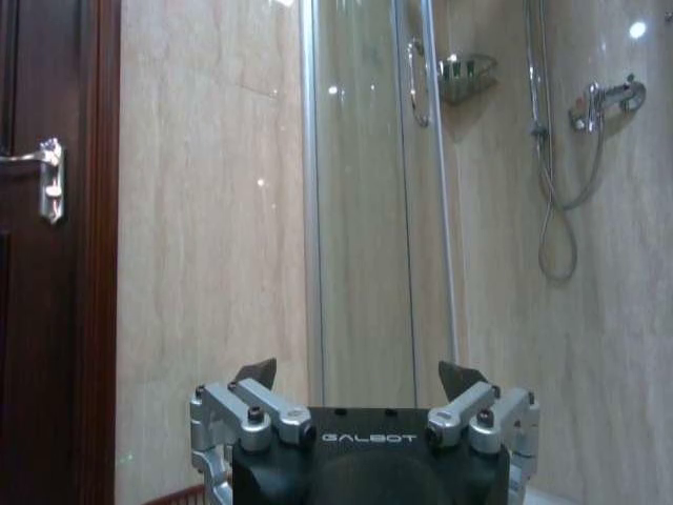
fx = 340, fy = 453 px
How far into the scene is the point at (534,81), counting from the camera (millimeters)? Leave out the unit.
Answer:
1335
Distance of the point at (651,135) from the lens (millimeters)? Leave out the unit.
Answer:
1068
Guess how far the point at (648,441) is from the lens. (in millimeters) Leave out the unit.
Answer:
1047
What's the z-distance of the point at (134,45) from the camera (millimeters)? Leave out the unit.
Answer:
808
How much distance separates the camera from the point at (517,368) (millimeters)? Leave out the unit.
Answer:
1351
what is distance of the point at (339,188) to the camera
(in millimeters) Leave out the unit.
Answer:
968
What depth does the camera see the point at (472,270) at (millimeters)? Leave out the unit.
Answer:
1521
